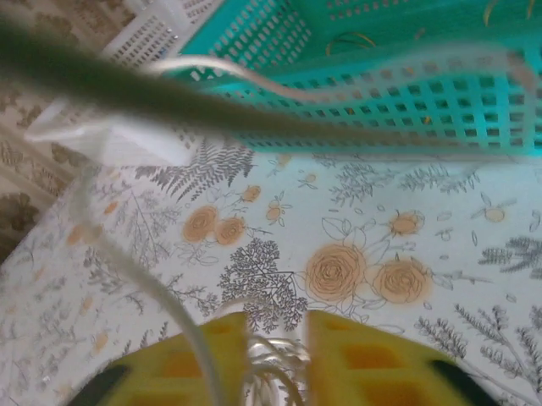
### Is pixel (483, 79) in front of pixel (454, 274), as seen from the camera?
Yes.

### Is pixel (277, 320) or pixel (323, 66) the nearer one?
pixel (323, 66)

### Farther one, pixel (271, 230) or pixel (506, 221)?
pixel (271, 230)

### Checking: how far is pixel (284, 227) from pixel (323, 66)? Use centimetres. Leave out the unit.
12.9

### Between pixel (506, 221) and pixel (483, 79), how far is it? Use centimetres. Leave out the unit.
8.2

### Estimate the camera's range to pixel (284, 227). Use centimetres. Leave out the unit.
25.7

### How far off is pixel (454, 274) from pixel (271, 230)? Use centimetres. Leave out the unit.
13.1

